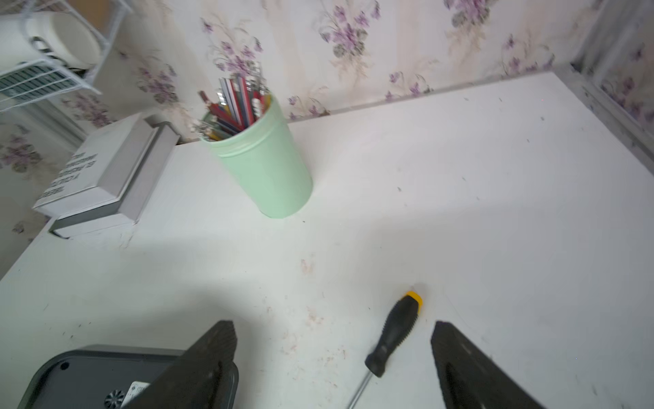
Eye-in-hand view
Tell me whether the hand should shift up or down, as the wrist camera sees it, to point at the screwdriver at pixel (392,336). Reply in plain English.
Judging by the wrist camera, the tool tip reaches alignment with the screwdriver at pixel (392,336) by moving down.
I'm aiming for the screwdriver at pixel (392,336): left or right from here? Reply in plain English.
To line up with the screwdriver at pixel (392,336), the gripper must shift right.
Along the gripper's forward direction, how far do the fingertips have left to the screwdriver at pixel (392,336)? Reply in plain English.
The remaining forward travel before the fingers are even with the screwdriver at pixel (392,336) is 0.092 metres.
